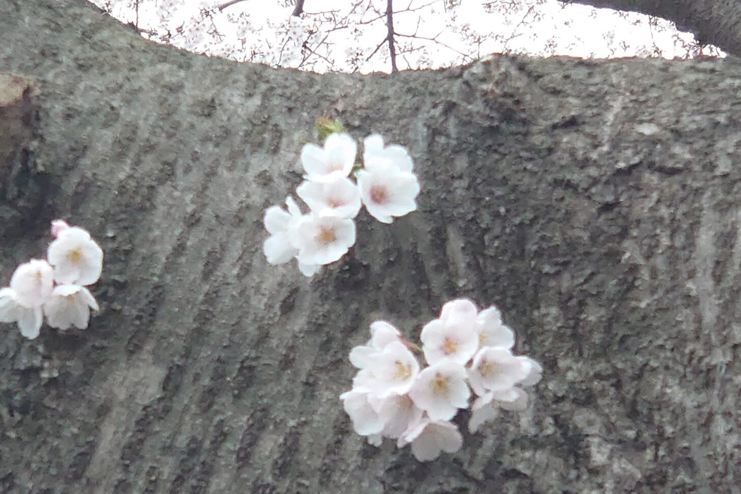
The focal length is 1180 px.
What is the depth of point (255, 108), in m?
0.749
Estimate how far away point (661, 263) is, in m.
0.669
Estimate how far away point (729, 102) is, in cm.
69.0
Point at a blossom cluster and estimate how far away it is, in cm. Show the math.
Position in the image: (440, 382)
Endpoints: (347, 412), (527, 356)
Apparent span = √((527 − 347)² + (412 − 356)²) = 189 px
Physical span ≈ 10.2 cm
Distance from the camera = focal length × physical span ÷ apparent span = 1180 × 10.2 ÷ 189 = 63.7 cm
